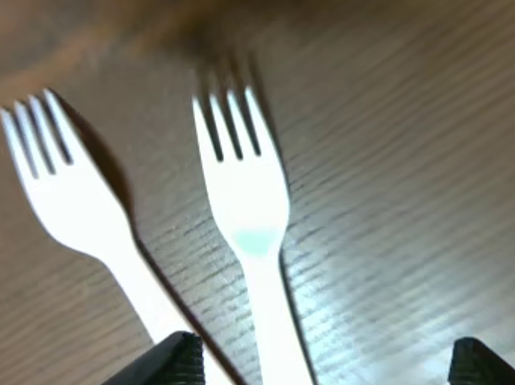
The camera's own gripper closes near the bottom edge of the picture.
**Question:** How far left/right must the TCP travel to sit in line with the white fork located at x=77, y=209?
**Answer:** Left: 82mm.

**Question:** Does the TCP fall short of the white fork located at x=77, y=209 after 170mm along its heading? Return a boolean.
**Answer:** False

